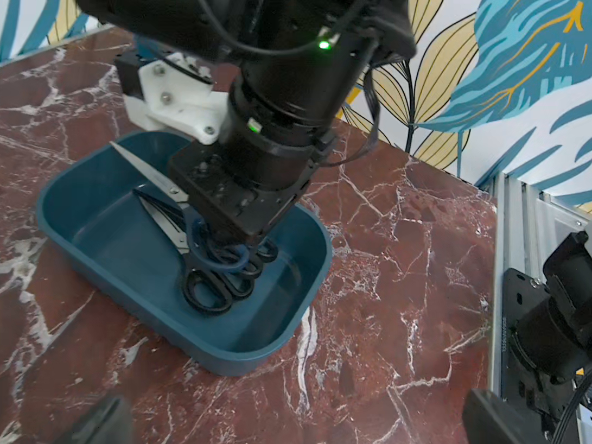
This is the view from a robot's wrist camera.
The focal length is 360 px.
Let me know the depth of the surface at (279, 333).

~35.3 centimeters.

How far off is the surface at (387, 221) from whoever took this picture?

~48.8 centimeters.

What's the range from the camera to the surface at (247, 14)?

~14.7 centimeters.

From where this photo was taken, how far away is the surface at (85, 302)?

~33.0 centimeters.

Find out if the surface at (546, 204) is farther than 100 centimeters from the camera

No.

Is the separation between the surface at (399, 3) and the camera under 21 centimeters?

Yes.

